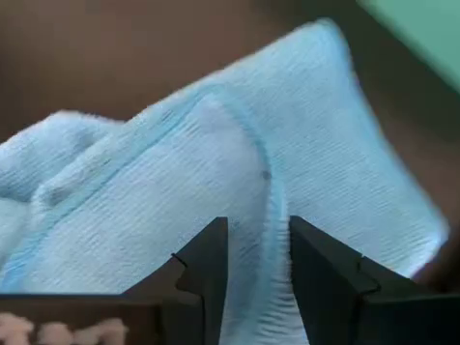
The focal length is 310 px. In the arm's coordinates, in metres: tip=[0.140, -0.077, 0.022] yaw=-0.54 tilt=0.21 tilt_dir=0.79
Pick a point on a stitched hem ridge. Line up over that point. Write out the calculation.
Stitched hem ridge: at (274, 209)
Spot straight below the gripper: (253, 225)
Gap right in the image: about 0.007 m
Gap up in the image: about 0.005 m
Image right, in the arm's axes = (cos(yaw), sin(yaw)) = (cos(-0.54), sin(-0.54)) = (0.858, -0.514)
Image up, in the arm's axes = (-sin(yaw), cos(yaw)) = (0.514, 0.858)
Move = gap right * image right + gap up * image up = 0.007 * (0.858, -0.514) + 0.005 * (0.514, 0.858) = (0.009, 0.001) m
Target = tip + move = (0.140, -0.077) + (0.009, 0.001) = (0.149, -0.076) m
Distance to move = sqrt(0.009^2 + 0.001^2) = 0.009 m
Lined up before the move (within 0.02 m)? 0.009 < 0.02, so yes
